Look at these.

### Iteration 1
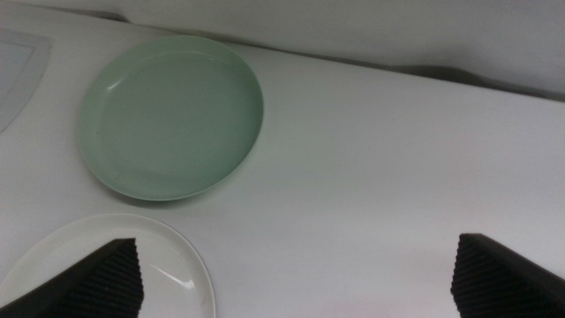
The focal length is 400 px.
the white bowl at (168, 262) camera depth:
37.4 cm.

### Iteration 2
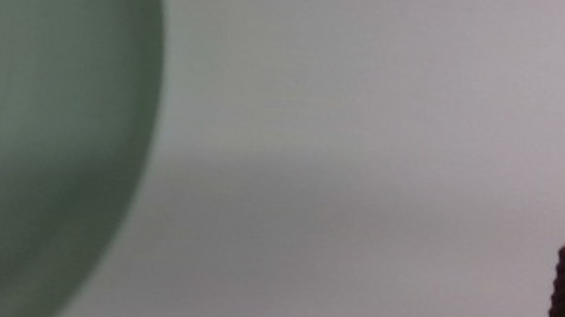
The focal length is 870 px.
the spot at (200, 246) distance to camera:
22.2 cm.

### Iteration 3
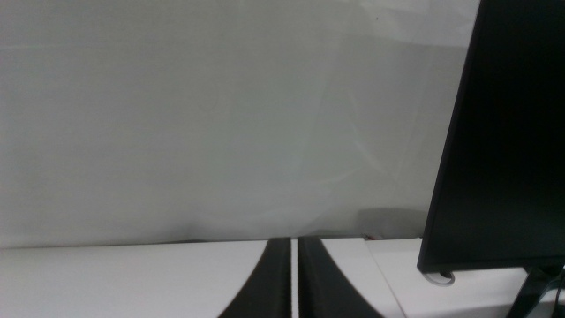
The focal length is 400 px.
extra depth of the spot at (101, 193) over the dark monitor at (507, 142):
16.0 cm.
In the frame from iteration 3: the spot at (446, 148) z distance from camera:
46.6 cm.
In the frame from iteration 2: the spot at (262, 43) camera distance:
22.1 cm.
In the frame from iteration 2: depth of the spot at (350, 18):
22.2 cm.
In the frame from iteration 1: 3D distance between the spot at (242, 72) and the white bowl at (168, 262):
22.2 cm.
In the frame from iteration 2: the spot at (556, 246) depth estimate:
22.8 cm.
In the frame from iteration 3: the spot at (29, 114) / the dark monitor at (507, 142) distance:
61.2 cm.
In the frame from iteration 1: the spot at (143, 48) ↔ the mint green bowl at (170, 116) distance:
9.3 cm.
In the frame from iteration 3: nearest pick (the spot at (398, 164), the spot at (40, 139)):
The spot at (40, 139).
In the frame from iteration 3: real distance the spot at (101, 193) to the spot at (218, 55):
28.2 cm.
